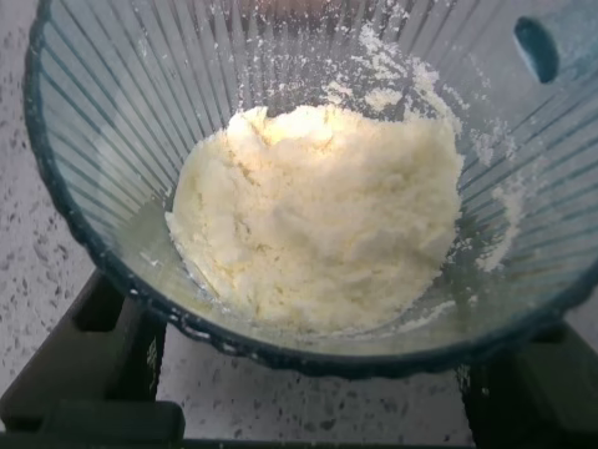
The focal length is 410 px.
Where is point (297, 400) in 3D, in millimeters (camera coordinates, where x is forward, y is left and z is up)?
(143, 1, -63)

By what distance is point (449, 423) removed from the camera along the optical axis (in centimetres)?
14.4

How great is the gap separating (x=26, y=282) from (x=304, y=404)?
0.116 metres

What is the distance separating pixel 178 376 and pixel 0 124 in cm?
13.7

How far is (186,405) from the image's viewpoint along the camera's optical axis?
140 mm

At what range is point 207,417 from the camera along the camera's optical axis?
139mm

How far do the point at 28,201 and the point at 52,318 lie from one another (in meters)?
0.051

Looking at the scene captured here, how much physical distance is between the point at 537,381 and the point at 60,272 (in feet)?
0.514

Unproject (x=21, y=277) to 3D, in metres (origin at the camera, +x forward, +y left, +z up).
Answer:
(0.150, 0.109, -0.021)

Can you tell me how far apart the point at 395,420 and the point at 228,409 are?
0.193 feet

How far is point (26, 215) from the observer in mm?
158

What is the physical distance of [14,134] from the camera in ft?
0.554

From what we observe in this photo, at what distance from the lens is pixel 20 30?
186 mm

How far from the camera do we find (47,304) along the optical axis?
14.7 centimetres

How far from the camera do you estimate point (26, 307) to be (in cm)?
14.7

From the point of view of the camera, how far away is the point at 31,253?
0.153 m

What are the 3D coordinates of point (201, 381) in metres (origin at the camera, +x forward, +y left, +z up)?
(0.143, 0.035, -0.056)

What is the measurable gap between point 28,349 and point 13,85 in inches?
4.74
